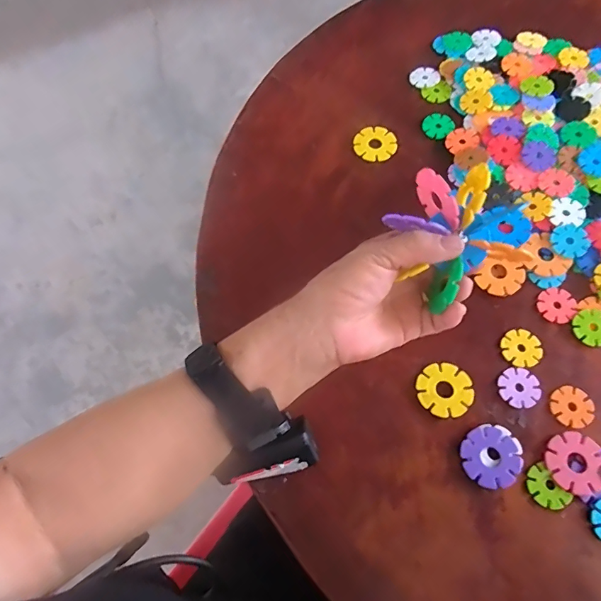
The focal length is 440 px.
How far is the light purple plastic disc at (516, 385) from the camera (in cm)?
34.7
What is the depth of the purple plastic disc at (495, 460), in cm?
32.7
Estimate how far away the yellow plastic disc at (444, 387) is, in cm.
34.9
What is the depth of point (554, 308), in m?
0.372
